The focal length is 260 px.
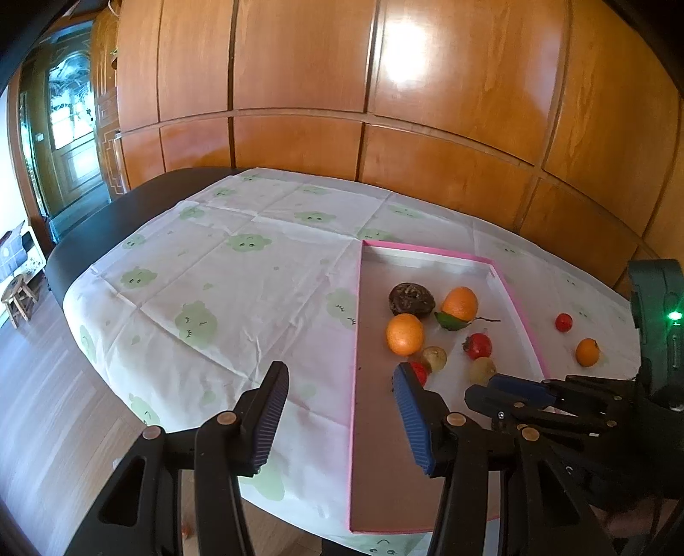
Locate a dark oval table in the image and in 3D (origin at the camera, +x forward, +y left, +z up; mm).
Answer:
(128,201), at (480, 548, 250)

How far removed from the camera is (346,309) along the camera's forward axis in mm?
275

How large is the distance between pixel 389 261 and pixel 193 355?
0.254 meters

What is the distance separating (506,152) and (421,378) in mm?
501

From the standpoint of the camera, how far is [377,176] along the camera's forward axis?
1.812ft

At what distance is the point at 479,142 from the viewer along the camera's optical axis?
414 millimetres

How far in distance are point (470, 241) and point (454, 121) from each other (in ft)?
0.845

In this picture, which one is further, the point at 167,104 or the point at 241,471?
the point at 167,104

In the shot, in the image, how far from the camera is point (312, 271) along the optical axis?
31.8cm

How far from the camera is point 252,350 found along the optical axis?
0.749 feet

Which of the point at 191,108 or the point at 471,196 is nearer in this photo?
the point at 471,196

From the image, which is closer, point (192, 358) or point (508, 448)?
point (508, 448)

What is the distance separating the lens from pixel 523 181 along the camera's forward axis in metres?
0.420

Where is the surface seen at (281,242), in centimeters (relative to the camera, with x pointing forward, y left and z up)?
(35.9, 8.4, 7.9)

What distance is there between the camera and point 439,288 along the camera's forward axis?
1.012 ft

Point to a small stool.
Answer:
(17, 300)

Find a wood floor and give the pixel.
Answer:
(39,406)

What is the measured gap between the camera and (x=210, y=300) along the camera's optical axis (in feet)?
0.884

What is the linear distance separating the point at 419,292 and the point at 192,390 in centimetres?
23.4

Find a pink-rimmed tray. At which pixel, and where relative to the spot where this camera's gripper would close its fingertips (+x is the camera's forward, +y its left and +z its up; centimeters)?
(507, 323), offset (14.0, -20.2, 0.5)

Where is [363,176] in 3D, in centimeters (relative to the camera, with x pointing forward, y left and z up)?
(56.5, -5.4, 28.3)
